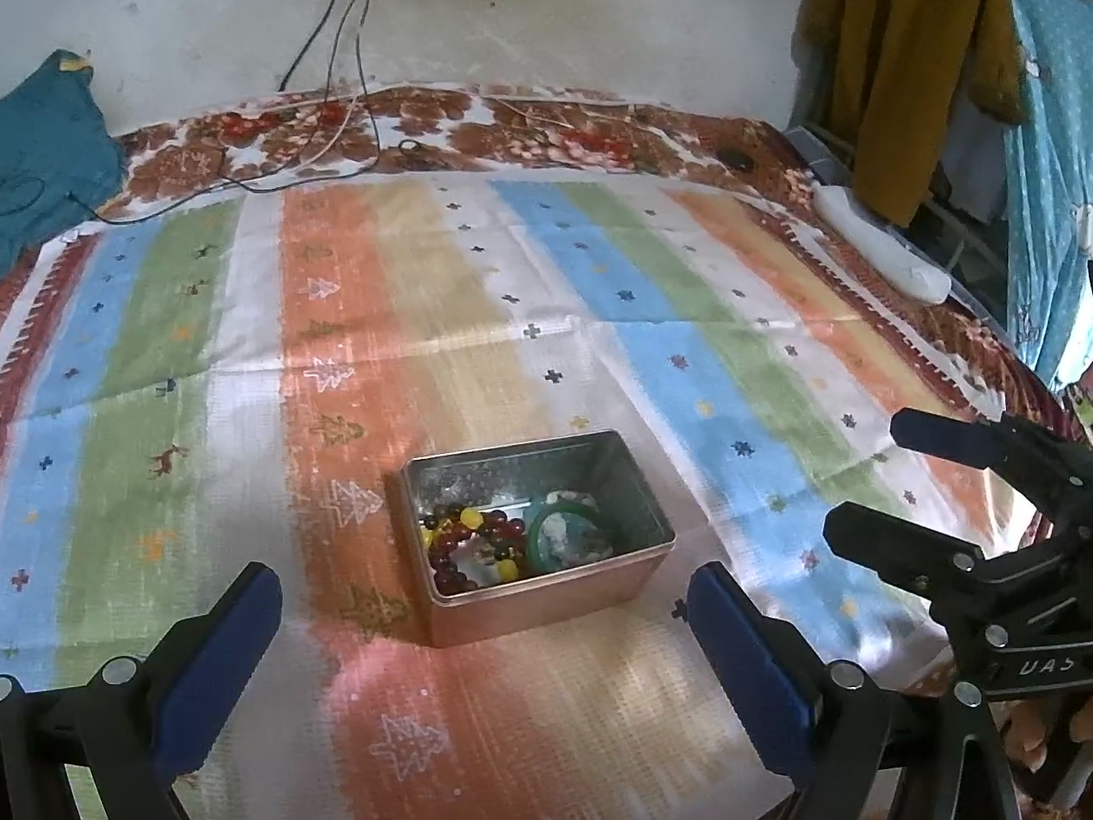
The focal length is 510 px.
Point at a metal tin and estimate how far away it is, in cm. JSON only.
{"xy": [495, 478], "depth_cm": 31.6}
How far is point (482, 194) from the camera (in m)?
0.68
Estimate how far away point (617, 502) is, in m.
0.32
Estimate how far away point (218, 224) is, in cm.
56.2
